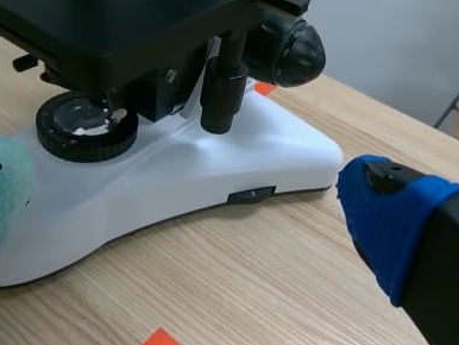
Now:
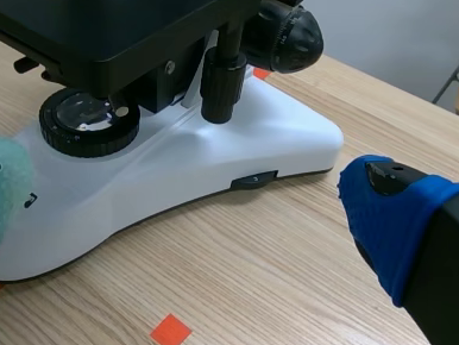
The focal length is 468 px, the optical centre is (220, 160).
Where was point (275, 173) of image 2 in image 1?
[273, 188]
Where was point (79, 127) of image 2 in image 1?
[75, 132]
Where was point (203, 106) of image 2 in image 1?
[203, 116]
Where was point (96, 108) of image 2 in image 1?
[95, 114]
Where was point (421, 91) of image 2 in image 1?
[421, 116]
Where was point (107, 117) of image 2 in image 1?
[105, 122]
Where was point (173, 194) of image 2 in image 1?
[168, 205]
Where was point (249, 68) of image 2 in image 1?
[250, 82]
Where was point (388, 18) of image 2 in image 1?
[389, 46]
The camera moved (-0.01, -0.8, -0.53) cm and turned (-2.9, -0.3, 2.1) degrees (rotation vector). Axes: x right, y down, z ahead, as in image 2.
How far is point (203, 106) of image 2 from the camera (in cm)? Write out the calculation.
In image 1: (203, 116)
Lens distortion: small
Without the rotation = (203, 116) rotated by (2.9, 0.3, -2.1) degrees = (203, 93)
Parallax in y = 93 - 106 = -13 px
Pixels from centre = 93 - 160 = -67 px
Depth = (focal length × move down - pixels from centre × move ahead) / parallax = (468 × (-0.8) - (-67) × (-0.53)) / (-13) = (-374.4 - 35.51) / (-13) = -409.91 / (-13) = 31.5 cm
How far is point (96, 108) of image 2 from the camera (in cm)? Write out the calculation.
In image 1: (95, 114)
Lens distortion: small
Without the rotation = (95, 114) rotated by (2.9, 0.3, -2.1) degrees = (95, 95)
Parallax in y = 95 - 108 = -13 px
Pixels from centre = 95 - 160 = -65 px
Depth = (focal length × move down - pixels from centre × move ahead) / parallax = (468 × (-0.8) - (-65) × (-0.53)) / (-13) = (-374.4 - 34.45) / (-13) = -408.85 / (-13) = 31.5 cm
